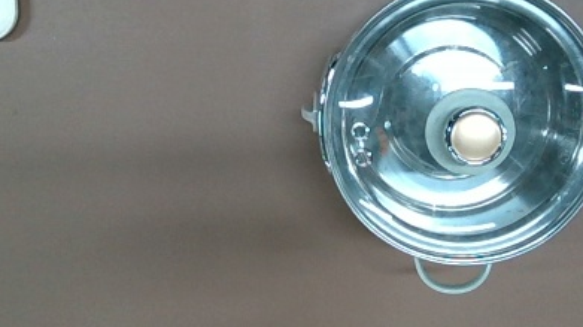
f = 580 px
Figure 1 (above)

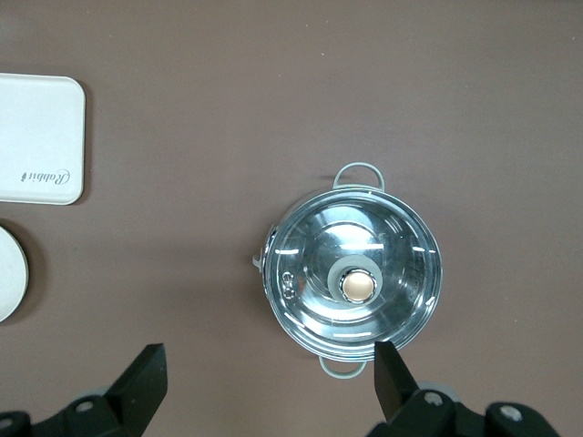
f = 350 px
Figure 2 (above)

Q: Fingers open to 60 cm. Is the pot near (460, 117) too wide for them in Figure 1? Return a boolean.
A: false
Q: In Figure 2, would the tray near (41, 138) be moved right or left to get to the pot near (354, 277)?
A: right
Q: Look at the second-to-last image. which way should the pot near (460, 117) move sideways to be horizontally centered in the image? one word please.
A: left
